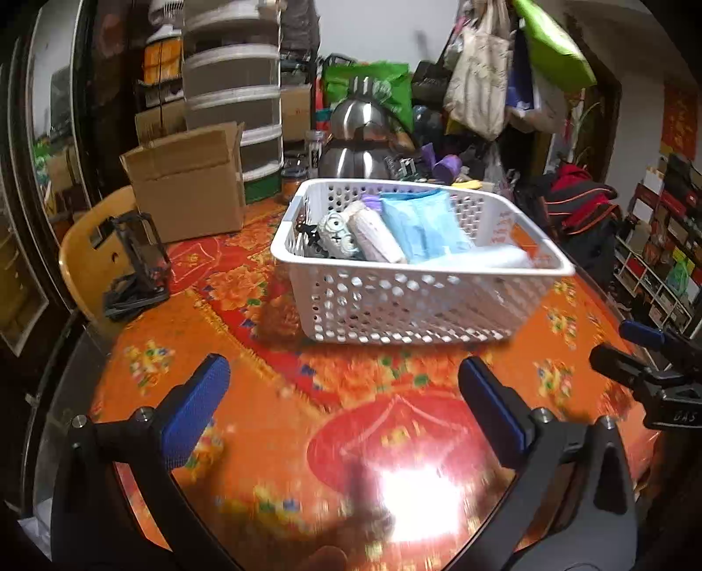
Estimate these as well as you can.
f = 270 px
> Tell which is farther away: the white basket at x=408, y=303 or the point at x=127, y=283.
the point at x=127, y=283
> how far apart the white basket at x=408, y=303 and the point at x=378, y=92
1070 mm
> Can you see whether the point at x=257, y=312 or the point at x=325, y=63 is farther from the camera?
the point at x=325, y=63
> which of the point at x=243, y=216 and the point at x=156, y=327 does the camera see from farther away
the point at x=243, y=216
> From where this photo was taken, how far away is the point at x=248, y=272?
397 mm
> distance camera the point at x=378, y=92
937 mm
